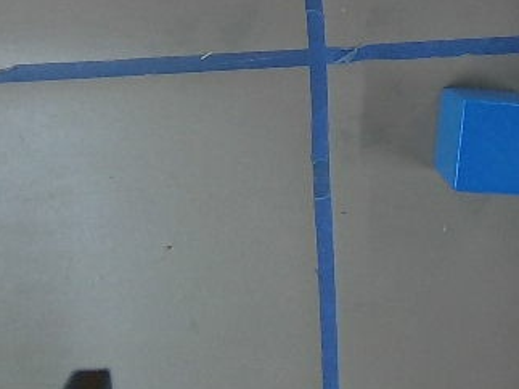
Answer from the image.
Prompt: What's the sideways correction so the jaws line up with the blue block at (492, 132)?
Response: 9.7 cm right, approximately.

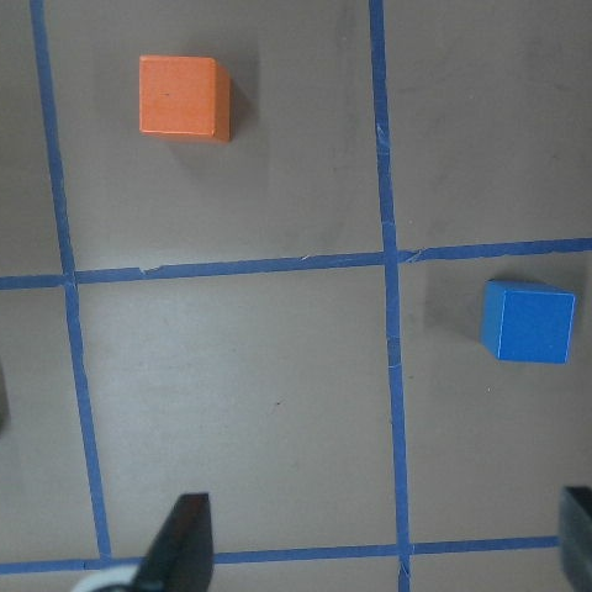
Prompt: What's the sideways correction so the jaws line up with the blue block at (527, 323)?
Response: 11.3 cm right, approximately.

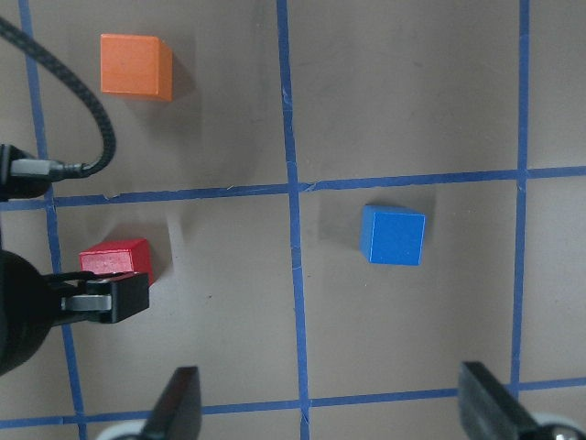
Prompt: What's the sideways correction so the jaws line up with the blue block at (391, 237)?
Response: 7.6 cm right, approximately.

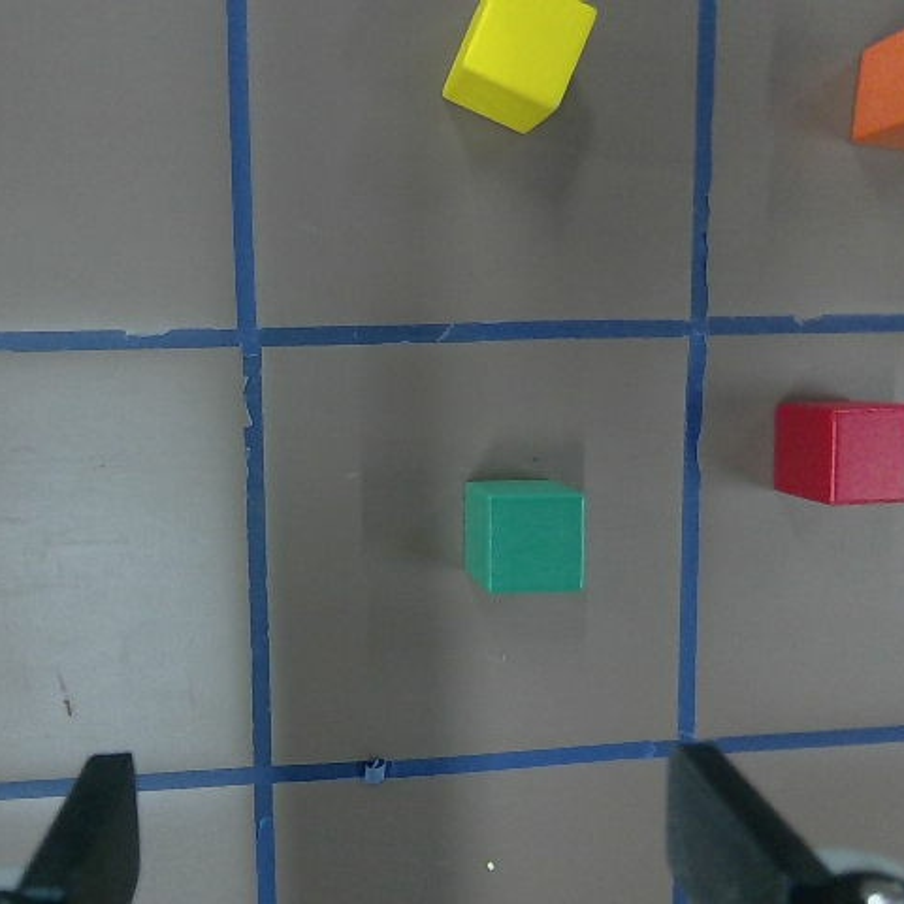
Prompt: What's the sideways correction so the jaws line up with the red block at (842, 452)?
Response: 24.6 cm right, approximately.

